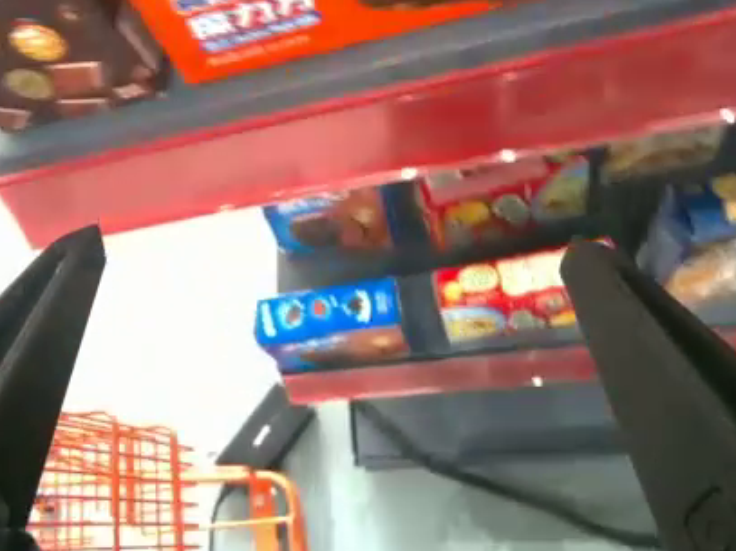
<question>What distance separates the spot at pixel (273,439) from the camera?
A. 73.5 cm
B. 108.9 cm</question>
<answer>B</answer>
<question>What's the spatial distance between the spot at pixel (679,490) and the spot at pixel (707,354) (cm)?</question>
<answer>2.1 cm</answer>
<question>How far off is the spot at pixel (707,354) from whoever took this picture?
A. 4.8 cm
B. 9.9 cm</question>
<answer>B</answer>
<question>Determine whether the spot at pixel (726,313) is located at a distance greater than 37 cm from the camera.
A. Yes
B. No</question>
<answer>A</answer>
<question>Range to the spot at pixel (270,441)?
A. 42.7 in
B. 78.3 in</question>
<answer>A</answer>
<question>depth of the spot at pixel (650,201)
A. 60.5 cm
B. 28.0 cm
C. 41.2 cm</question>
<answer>A</answer>
